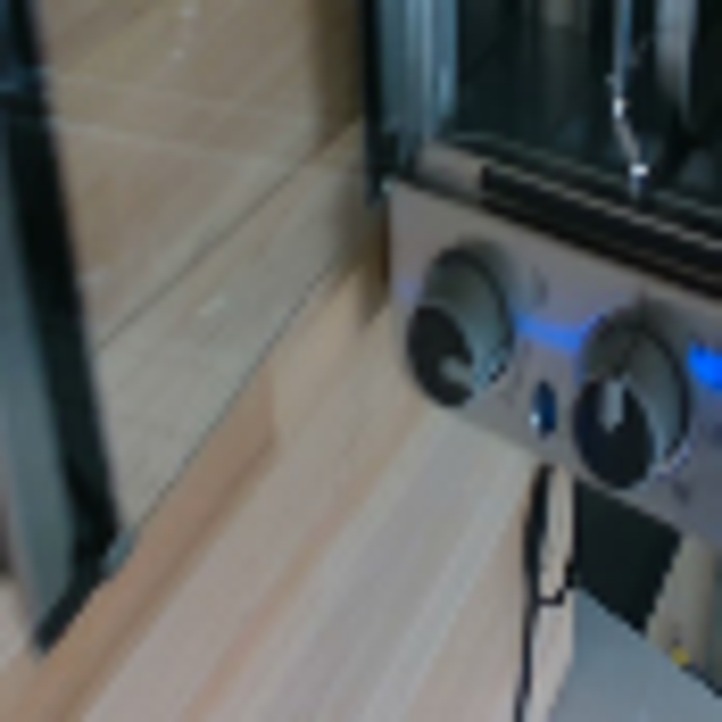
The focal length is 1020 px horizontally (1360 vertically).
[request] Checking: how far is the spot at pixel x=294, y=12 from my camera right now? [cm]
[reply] 33.7cm
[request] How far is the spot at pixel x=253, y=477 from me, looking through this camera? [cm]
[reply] 37.4cm
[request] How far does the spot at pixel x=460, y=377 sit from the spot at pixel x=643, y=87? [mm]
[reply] 99mm
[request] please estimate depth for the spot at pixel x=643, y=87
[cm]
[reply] 35.4cm
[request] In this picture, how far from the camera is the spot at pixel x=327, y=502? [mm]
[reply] 423mm
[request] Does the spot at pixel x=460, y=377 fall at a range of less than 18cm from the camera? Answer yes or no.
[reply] No
